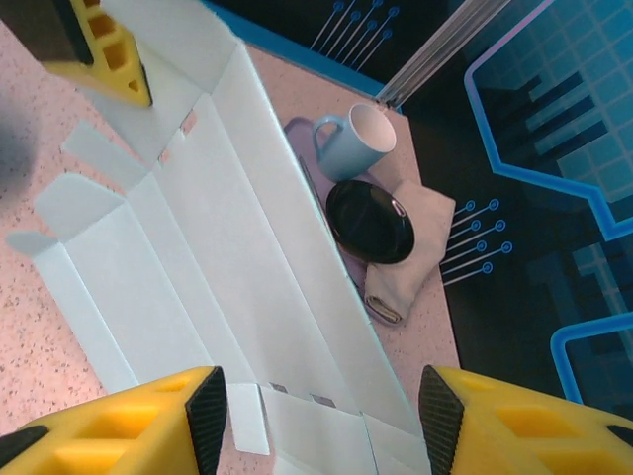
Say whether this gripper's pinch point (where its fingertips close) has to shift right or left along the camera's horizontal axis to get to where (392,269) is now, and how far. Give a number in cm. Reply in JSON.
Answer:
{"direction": "right", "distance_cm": 10.5}

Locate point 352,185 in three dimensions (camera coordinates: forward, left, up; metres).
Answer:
(0.597, -0.053, 0.086)

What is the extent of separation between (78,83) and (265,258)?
0.341ft

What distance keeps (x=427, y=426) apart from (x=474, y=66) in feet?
2.428

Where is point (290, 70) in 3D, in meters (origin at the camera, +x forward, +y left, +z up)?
(0.663, 0.047, 0.293)

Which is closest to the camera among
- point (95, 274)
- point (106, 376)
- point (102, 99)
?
point (102, 99)

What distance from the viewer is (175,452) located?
63 mm

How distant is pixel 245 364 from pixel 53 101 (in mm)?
387

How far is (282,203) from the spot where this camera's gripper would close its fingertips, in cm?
7.2

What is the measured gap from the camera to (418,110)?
788mm

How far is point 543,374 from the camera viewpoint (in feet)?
1.640

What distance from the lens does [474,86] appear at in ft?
2.226

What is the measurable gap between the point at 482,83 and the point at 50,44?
67.9 cm

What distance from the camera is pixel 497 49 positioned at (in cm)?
65.0

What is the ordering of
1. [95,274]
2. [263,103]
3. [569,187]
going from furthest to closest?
[569,187]
[95,274]
[263,103]

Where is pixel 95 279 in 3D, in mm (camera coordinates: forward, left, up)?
(296, 171, -29)

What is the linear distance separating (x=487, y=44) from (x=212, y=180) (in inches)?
26.85

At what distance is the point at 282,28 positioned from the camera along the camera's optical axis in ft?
2.273

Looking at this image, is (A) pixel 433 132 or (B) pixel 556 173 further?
(A) pixel 433 132

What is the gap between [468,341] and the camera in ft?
1.971

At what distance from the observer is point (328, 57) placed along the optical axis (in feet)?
2.496

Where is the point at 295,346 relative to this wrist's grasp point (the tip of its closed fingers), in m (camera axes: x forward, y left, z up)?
(0.088, 0.012, -0.015)

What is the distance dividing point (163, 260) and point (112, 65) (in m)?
0.126

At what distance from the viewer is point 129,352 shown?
29.7cm

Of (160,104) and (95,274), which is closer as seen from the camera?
(160,104)

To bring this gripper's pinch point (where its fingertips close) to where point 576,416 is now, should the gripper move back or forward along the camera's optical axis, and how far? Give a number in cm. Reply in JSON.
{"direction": "back", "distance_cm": 2.8}
